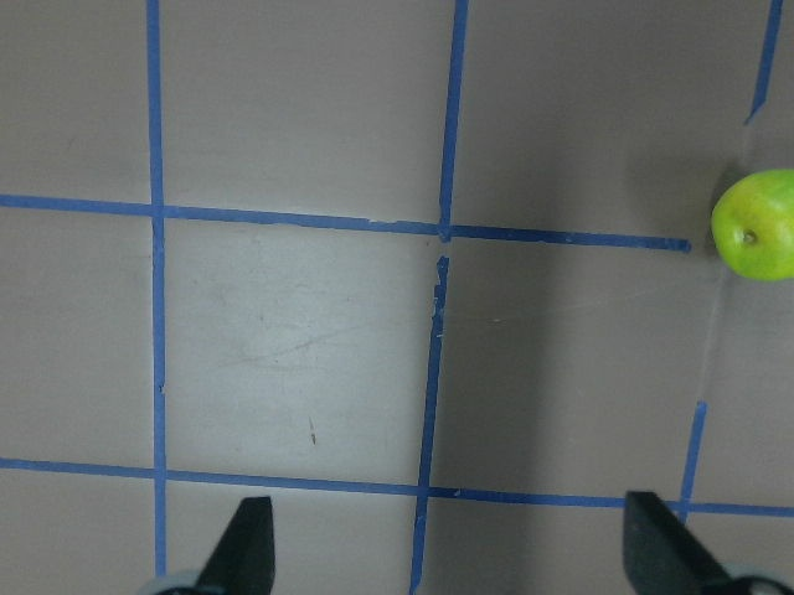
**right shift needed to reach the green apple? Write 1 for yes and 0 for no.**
1

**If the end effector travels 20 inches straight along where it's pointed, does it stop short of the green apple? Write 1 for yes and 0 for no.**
0

